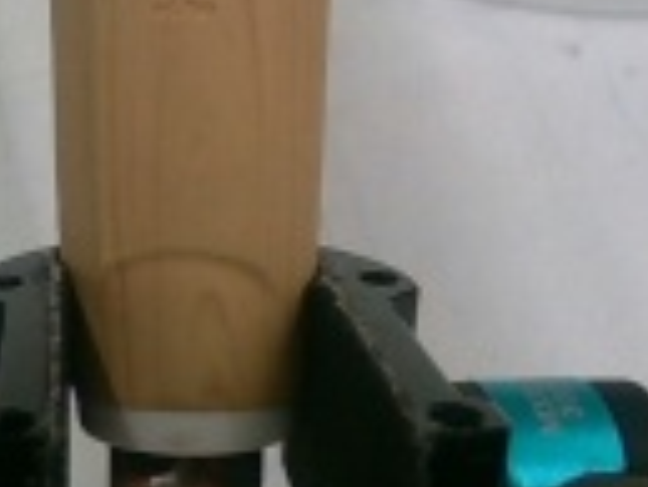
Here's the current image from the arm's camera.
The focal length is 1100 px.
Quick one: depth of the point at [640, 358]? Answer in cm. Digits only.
19
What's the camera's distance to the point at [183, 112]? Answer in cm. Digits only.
9
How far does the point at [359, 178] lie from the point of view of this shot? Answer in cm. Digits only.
19
